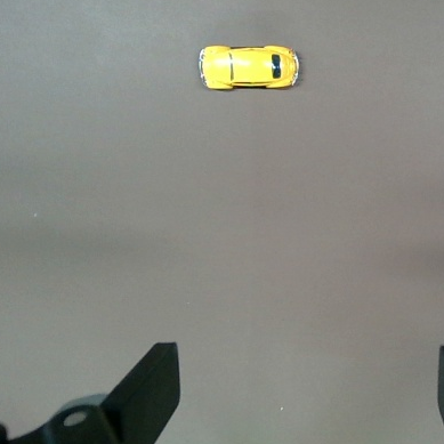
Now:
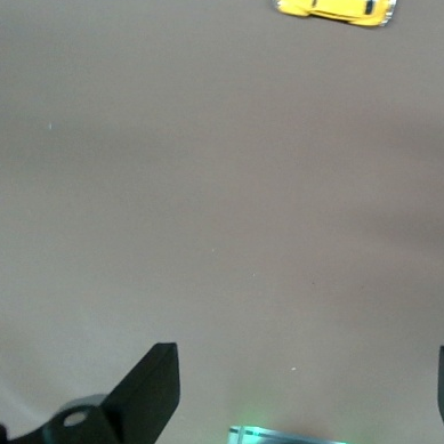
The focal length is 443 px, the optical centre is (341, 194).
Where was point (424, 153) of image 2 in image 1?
[353, 184]
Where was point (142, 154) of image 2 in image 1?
[114, 225]
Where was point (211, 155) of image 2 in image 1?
[173, 216]
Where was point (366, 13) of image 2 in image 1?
[276, 77]
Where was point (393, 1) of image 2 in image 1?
[297, 64]
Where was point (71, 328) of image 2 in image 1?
[70, 399]
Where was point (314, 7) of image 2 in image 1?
[233, 80]
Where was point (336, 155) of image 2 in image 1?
[278, 199]
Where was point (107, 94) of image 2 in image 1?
[80, 179]
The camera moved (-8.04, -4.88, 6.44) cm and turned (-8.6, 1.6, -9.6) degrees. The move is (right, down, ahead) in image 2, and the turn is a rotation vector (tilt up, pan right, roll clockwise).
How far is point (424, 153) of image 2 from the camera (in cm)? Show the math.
Same point in image 1: (353, 184)
Lens distortion: small
With the camera's turn undone = (353, 184) rotated by (8.6, -1.6, 9.6) degrees = (348, 118)
Disparity in x = 348 - 424 = -76 px
Pixels from centre = 348 - 341 = 7 px
Depth = (focal length * move right - pixels from centre * move ahead) / disparity = (443 * (-8.04) - 7 * 6.44) / (-76) = (-3561.72 - 45.08) / (-76) = -3606.8 / (-76) = 47.5 cm
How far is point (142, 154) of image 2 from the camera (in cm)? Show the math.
Same point in image 1: (114, 225)
Lens distortion: small
With the camera's turn undone = (114, 225) rotated by (8.6, -1.6, 9.6) degrees = (100, 118)
Disparity in x = 100 - 142 = -42 px
Pixels from centre = 100 - 341 = -241 px
Depth = (focal length * move right - pixels from centre * move ahead) / disparity = (443 * (-8.04) - (-241) * 6.44) / (-42) = (-3561.72 - (-1552.04)) / (-42) = -2009.68 / (-42) = 47.8 cm
